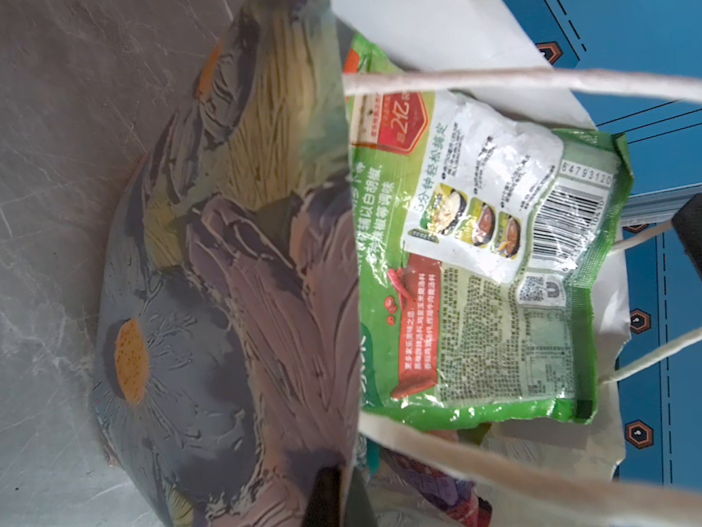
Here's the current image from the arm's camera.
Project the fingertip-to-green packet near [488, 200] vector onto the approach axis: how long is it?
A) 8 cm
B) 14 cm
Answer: A
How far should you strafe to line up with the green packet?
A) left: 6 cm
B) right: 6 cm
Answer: B
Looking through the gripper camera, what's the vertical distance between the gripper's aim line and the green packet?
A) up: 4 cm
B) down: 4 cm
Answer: A
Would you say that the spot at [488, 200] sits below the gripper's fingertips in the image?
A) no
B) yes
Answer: A
